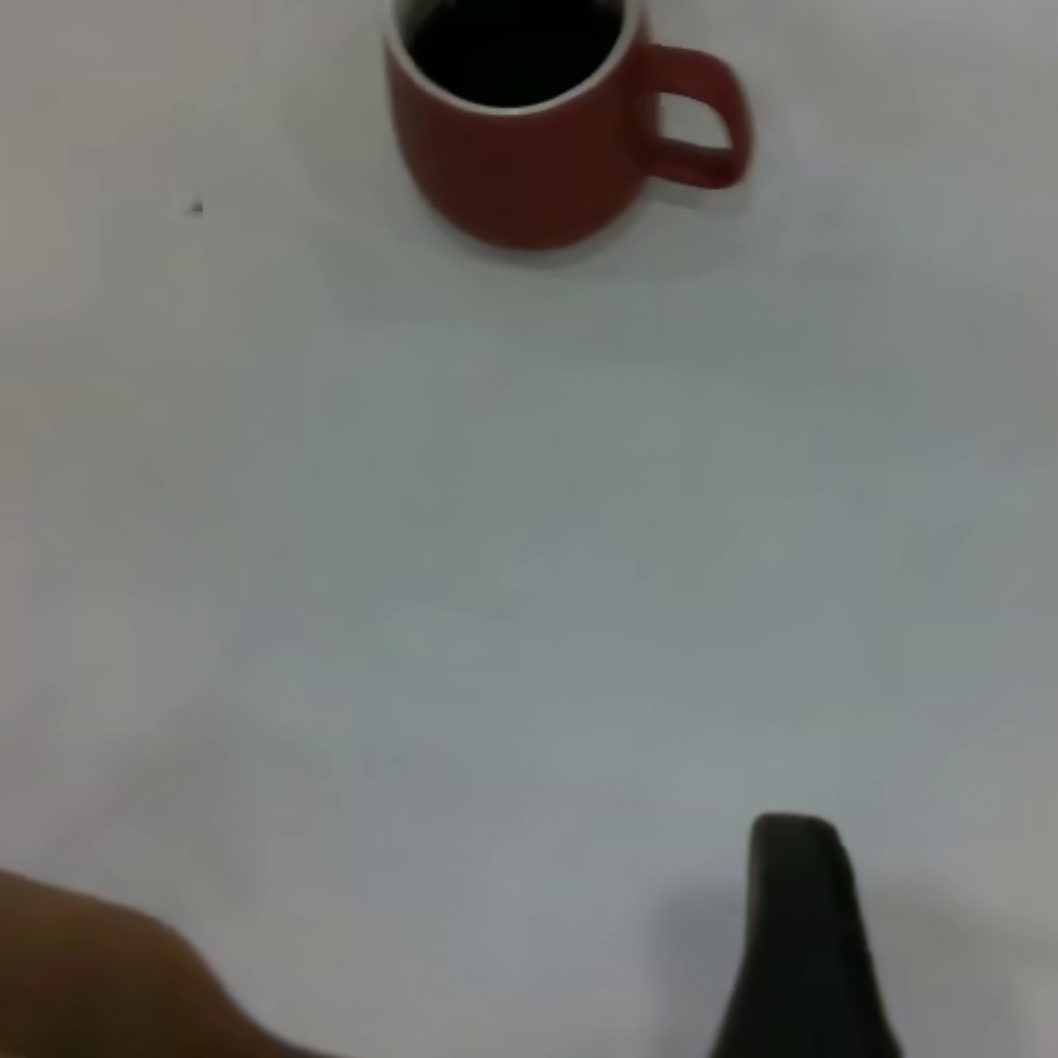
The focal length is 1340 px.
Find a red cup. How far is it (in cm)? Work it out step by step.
Location: (530, 177)
Edge pixels: (395, 124), (750, 124)
Size in pixels = 750 − 395 = 355 px
Physical size ≈ 12.4 cm
Distance from the camera = focal length × physical size / size in pixels = 1340 × 12.4 / 355 = 46.8 cm
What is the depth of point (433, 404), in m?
0.48
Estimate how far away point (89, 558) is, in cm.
47.0
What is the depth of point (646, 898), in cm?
43.9
